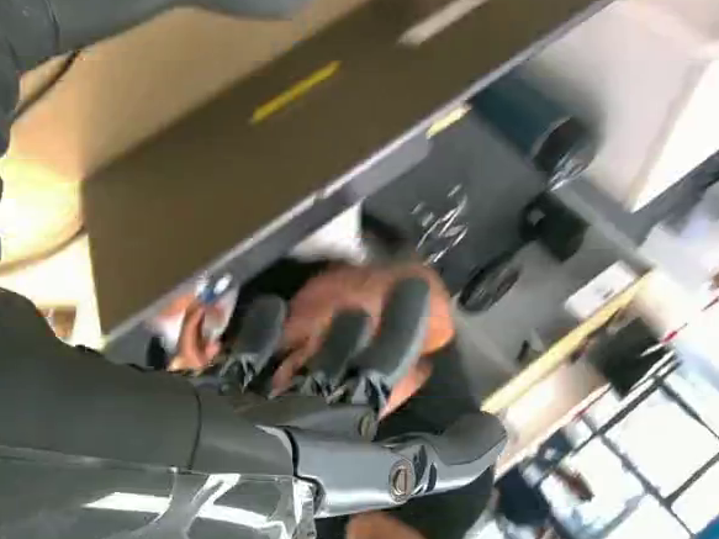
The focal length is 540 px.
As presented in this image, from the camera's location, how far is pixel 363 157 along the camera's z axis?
315mm

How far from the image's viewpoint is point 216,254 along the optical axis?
0.984 feet

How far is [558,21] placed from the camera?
0.337 m

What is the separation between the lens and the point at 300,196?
0.310 m
